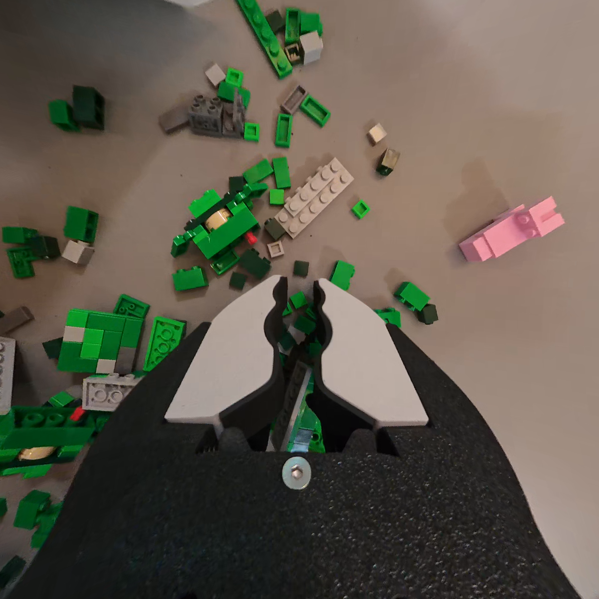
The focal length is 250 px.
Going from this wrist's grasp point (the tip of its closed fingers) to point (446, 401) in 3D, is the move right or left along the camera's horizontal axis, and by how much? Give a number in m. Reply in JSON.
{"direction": "right", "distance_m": 0.039}

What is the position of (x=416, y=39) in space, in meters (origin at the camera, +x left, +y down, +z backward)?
(-0.064, -0.143, -0.138)

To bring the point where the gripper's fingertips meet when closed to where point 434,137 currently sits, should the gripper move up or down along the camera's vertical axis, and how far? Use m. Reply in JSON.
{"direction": "up", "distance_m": 0.083}

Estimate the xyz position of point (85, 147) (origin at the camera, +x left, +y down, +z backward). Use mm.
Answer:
(114, -81, -134)

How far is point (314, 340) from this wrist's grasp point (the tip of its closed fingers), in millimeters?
35

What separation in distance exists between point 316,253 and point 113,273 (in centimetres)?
11.6

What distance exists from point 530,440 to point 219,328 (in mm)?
215

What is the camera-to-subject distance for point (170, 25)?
131 millimetres

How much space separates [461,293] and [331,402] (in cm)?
12.9

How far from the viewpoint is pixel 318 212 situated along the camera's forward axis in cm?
14.3

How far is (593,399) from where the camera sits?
16.7 cm

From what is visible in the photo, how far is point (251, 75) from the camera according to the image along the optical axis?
0.136 meters

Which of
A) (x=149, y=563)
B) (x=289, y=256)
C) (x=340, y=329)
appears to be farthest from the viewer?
(x=289, y=256)

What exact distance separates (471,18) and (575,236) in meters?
0.139

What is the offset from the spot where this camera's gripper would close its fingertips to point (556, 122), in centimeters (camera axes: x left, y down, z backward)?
(-15.0, -9.4, -0.4)

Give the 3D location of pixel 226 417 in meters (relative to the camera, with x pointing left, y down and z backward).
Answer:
(0.018, 0.030, -0.063)

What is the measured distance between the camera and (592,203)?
0.504 ft

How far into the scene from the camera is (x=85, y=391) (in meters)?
0.128

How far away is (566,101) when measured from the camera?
0.146 metres

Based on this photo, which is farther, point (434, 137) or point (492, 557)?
point (434, 137)

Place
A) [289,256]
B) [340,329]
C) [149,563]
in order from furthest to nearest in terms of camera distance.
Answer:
[289,256] → [340,329] → [149,563]

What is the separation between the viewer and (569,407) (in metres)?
0.166

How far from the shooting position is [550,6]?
0.460ft

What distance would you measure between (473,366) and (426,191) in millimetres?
113

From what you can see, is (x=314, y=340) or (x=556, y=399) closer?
(x=314, y=340)

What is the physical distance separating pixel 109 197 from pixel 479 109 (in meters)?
0.214
